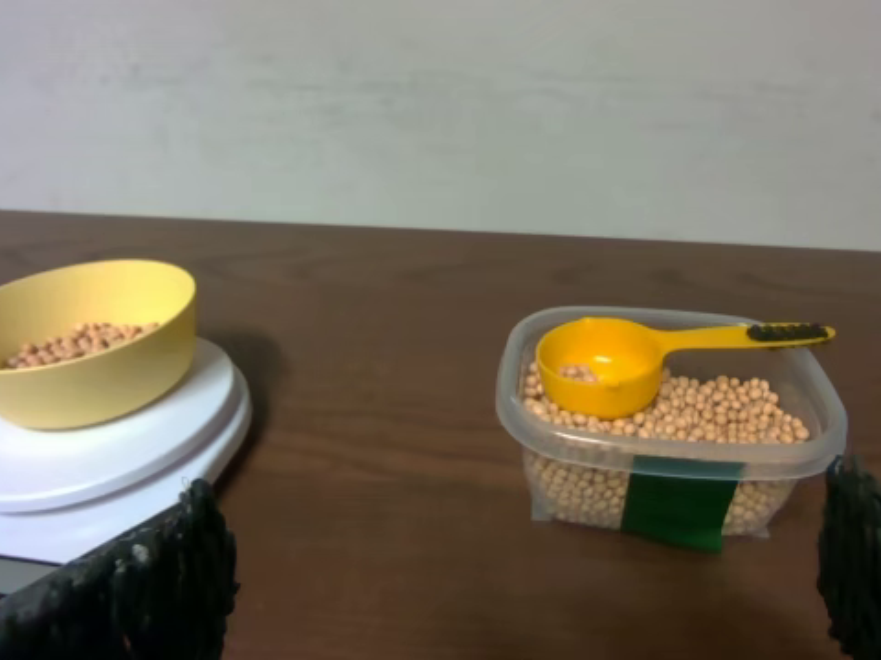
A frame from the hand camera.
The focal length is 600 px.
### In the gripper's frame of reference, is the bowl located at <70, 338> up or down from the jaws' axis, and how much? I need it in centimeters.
You'd move 7.5 centimeters down.

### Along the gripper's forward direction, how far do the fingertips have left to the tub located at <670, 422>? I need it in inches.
6.7 inches more.

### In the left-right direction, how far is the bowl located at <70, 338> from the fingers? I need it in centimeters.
It comes to 25.4 centimeters to the left.

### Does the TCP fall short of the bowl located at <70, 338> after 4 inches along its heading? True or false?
True.

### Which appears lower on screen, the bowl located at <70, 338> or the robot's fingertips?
In the image, the robot's fingertips appear lower than the bowl located at <70, 338>.

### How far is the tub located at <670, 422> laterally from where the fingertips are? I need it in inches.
Close to 3.0 inches to the right.

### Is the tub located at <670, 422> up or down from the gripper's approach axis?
The gripper should go down.

